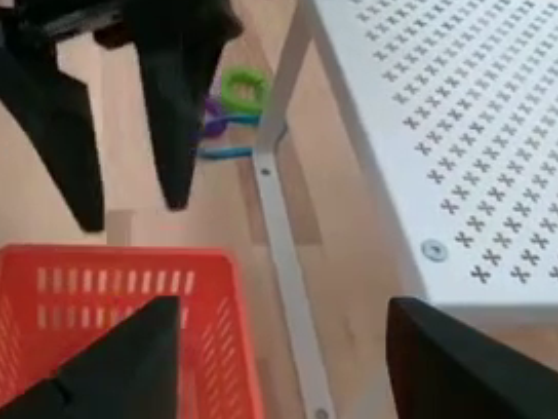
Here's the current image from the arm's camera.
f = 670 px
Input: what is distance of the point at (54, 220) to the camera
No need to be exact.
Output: 38 centimetres
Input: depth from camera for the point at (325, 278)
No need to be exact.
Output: 40 centimetres
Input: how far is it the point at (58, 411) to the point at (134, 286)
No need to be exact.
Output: 26 centimetres
